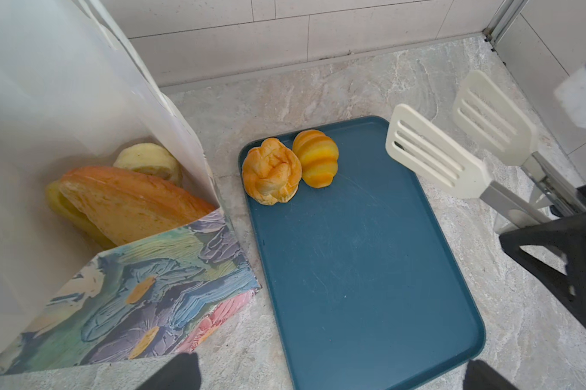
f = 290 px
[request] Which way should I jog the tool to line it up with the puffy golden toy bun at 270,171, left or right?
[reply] For the puffy golden toy bun at 270,171, it's left.
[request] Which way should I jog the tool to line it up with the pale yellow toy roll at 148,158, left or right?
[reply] For the pale yellow toy roll at 148,158, it's left.
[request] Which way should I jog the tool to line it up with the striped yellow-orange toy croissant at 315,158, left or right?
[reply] For the striped yellow-orange toy croissant at 315,158, it's left.
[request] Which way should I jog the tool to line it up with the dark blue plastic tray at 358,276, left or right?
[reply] For the dark blue plastic tray at 358,276, it's right.
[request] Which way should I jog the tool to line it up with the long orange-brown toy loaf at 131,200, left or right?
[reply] For the long orange-brown toy loaf at 131,200, it's left.
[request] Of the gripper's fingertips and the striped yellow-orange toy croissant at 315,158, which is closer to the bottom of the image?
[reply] The gripper's fingertips are nearer the bottom of the image than the striped yellow-orange toy croissant at 315,158.
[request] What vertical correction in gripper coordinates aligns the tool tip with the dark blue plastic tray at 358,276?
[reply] The up/down move of the end effector in its own frame that lines it up with the dark blue plastic tray at 358,276 is 0.185 m down.
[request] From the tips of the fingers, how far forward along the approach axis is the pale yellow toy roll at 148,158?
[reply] 0.218 m or so.
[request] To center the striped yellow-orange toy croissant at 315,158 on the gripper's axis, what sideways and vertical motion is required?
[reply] The in-plane displacement from the gripper axis to the striped yellow-orange toy croissant at 315,158 amounts to 0.020 m to the left and 0.050 m down.
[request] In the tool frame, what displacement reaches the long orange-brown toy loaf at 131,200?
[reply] In the end effector's frame, the offset from the fingertips to the long orange-brown toy loaf at 131,200 is 0.168 m to the left, 0.021 m down and 0.161 m forward.
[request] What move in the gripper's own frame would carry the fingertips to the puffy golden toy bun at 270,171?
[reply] The fingertips will meet the puffy golden toy bun at 270,171 after a gripper-frame move of 0.082 m to the left, 0.057 m down and 0.315 m forward.
